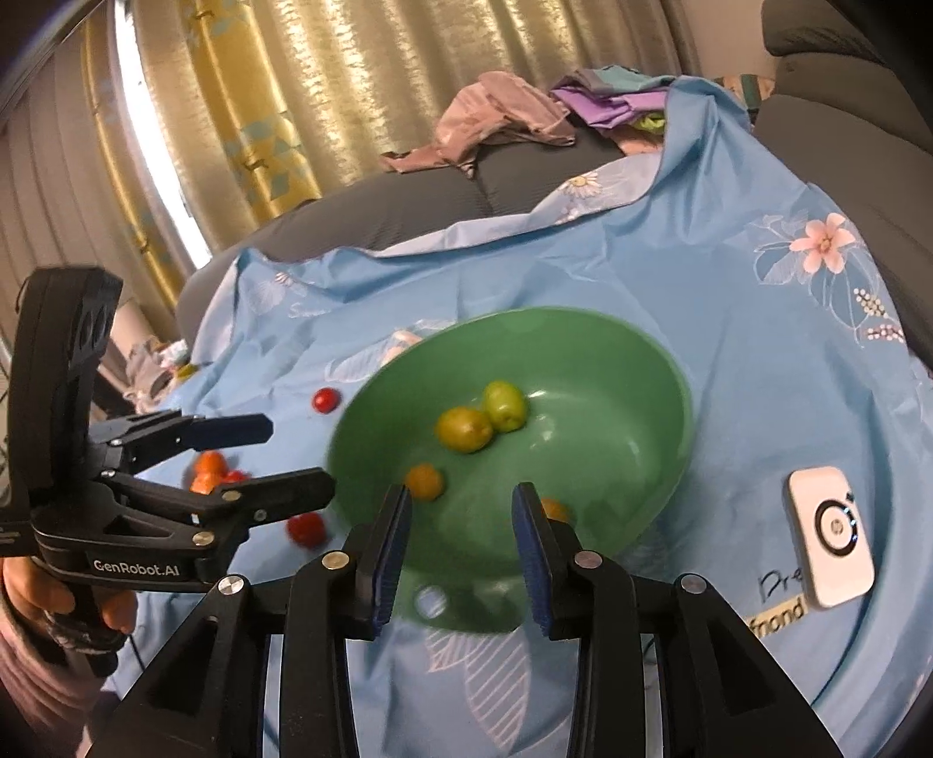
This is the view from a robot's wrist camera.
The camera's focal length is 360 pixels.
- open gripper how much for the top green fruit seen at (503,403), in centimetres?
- Approximately 2.8 centimetres
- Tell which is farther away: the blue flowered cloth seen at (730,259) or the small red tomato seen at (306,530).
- The blue flowered cloth
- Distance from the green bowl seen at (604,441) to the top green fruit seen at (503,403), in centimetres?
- Approximately 7.4 centimetres
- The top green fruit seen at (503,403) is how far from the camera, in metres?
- Approximately 0.249 metres
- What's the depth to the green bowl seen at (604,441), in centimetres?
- Approximately 21.7 centimetres
